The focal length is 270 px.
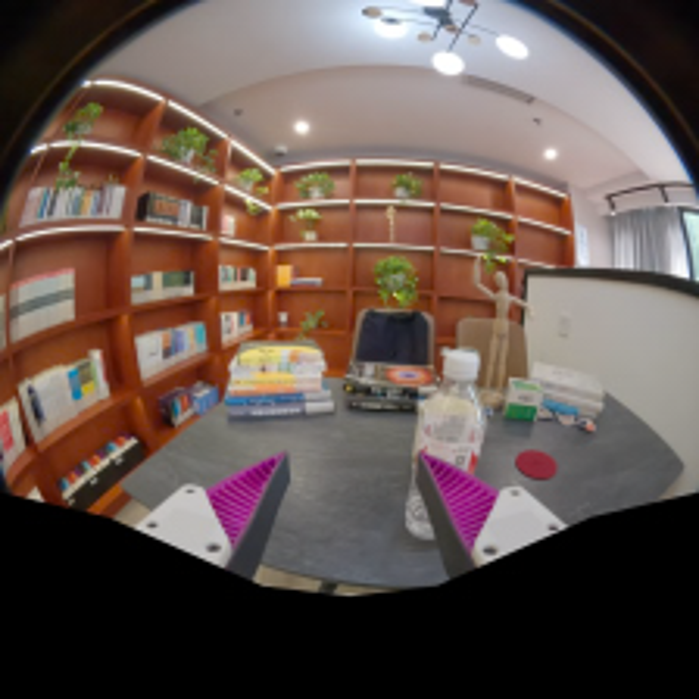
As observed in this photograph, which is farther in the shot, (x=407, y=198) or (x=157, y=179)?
(x=407, y=198)

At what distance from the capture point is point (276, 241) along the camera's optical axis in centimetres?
259.0

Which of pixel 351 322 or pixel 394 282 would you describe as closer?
pixel 394 282

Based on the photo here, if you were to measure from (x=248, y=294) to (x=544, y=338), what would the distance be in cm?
257.5

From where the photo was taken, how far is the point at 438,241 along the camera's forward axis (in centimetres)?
225.2

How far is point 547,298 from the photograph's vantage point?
1.08 meters

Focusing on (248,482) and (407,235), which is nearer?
(248,482)

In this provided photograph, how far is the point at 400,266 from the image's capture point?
2.28m

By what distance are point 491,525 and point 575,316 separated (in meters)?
1.20

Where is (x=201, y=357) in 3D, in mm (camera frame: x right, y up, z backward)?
(-1065, -61, -1743)

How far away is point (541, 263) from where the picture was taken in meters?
2.18

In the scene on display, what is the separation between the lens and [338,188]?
2390 millimetres

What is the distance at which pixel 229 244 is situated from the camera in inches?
84.98

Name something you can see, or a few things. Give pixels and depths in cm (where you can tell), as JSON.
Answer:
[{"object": "whiteboard", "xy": [613, 329]}, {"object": "grey table", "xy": [344, 463], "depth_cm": 41.5}, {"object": "clear plastic water bottle", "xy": [454, 416]}]

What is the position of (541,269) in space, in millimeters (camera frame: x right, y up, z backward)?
(994, 410, -1120)

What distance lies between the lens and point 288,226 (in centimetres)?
261.4

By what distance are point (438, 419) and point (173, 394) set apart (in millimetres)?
1994

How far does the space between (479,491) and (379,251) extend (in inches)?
104.24
